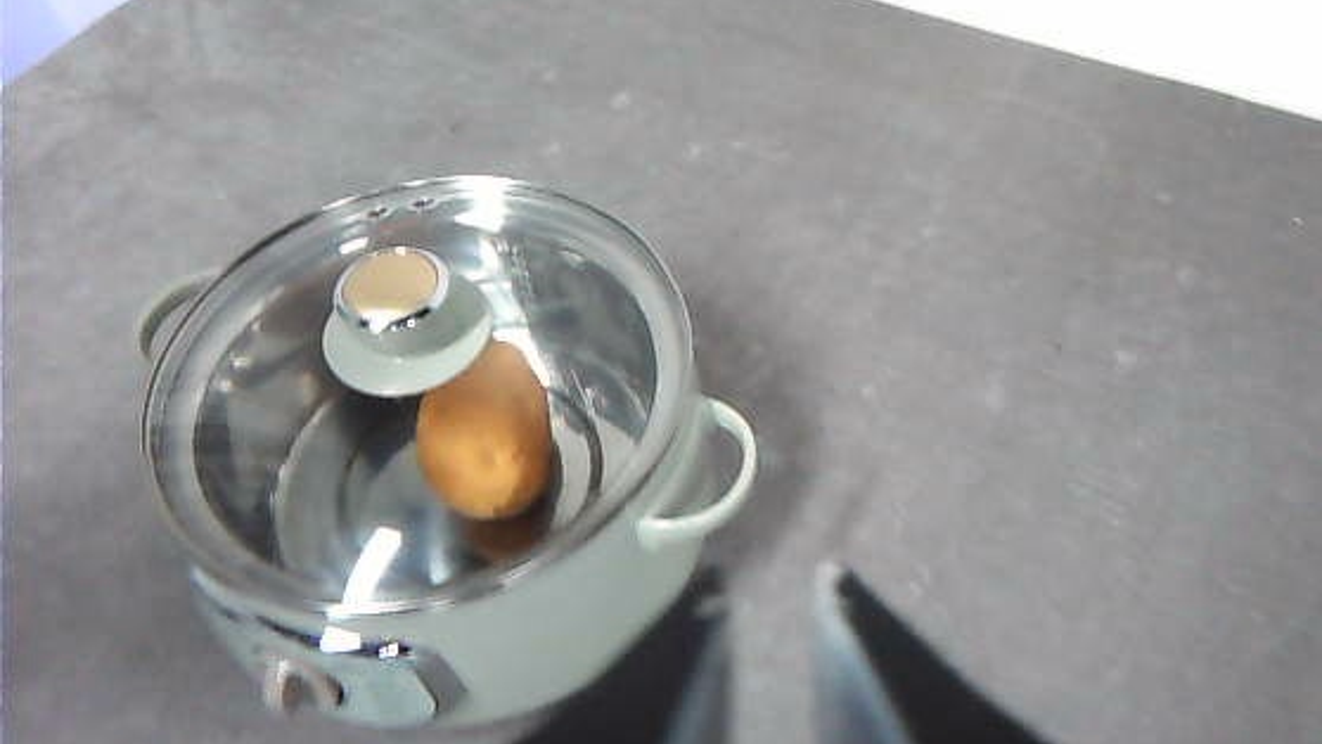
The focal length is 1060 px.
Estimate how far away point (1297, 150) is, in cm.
76.1
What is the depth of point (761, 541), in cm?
58.0
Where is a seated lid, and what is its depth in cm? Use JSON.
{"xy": [413, 377], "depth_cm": 43.9}
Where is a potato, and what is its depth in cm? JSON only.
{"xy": [486, 432], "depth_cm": 49.7}
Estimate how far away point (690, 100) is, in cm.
80.3
